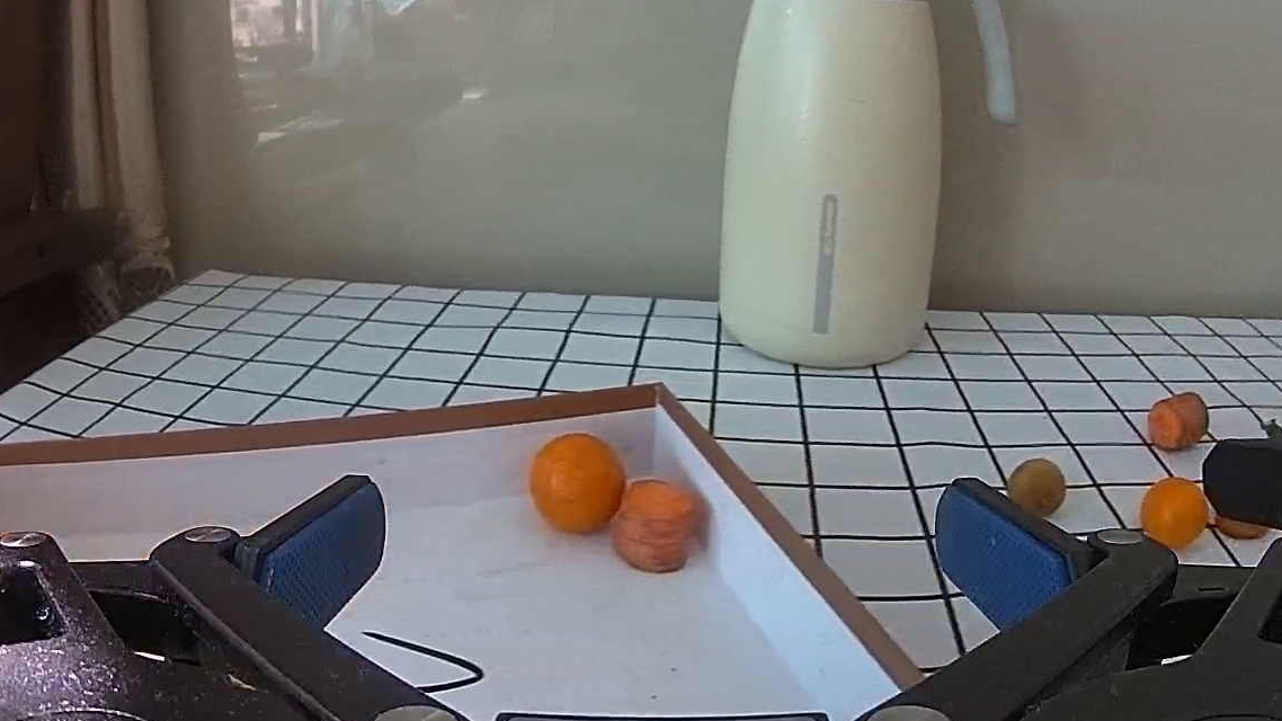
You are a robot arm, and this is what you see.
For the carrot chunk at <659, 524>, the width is 3.0 cm.
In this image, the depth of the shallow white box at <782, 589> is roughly 26.1 cm.
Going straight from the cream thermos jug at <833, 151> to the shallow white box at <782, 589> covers 26.4 cm.
